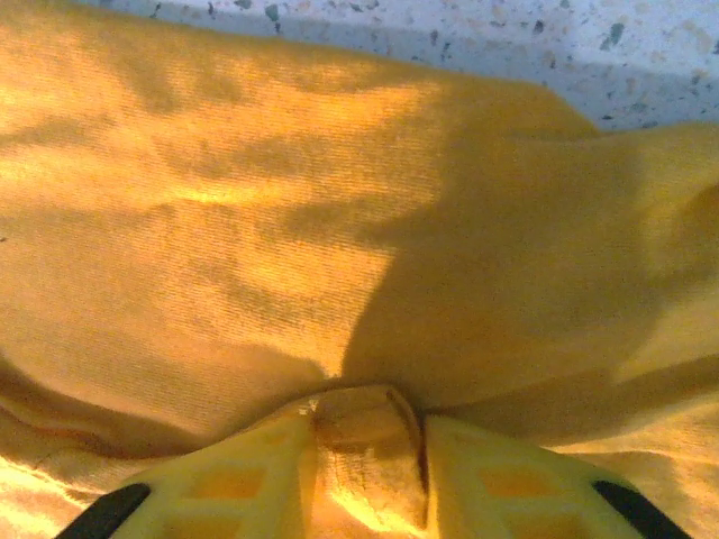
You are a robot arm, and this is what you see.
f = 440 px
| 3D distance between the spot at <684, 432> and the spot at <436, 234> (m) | 0.067 |
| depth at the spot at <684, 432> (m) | 0.090 |
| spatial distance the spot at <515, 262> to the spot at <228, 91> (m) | 0.066 |
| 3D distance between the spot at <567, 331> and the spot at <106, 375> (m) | 0.101 |
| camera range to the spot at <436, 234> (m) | 0.085 |
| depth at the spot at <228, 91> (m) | 0.086 |
